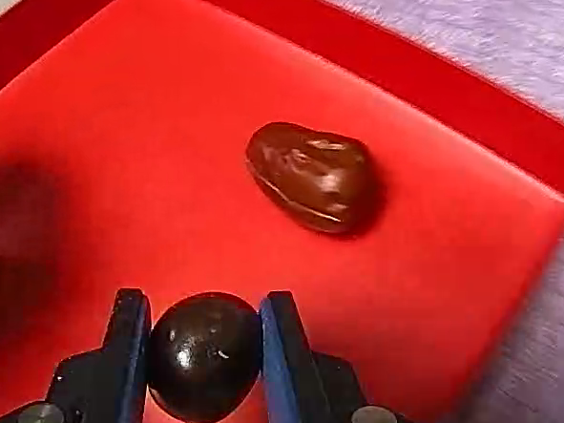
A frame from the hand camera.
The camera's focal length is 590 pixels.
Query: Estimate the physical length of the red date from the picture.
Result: About 4.7 centimeters.
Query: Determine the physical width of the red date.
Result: About 2.9 centimeters.
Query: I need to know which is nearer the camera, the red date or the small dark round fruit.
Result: The small dark round fruit.
